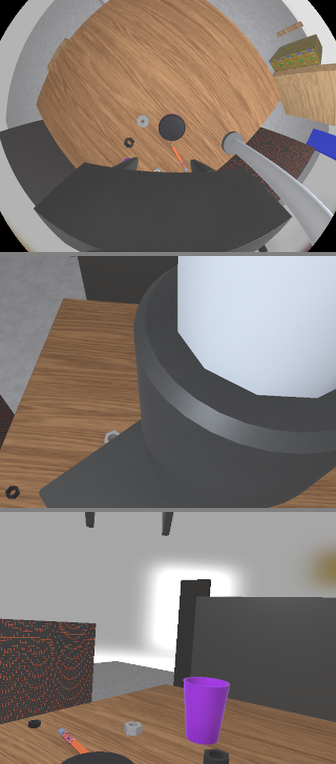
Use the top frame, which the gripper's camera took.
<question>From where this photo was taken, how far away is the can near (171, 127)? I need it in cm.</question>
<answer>36</answer>
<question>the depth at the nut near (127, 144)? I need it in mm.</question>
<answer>399</answer>
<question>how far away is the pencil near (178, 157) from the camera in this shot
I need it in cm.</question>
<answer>41</answer>
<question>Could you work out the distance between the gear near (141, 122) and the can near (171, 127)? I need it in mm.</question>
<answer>102</answer>
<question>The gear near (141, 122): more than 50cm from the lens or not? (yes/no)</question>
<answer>no</answer>
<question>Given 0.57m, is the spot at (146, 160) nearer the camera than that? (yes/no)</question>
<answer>yes</answer>
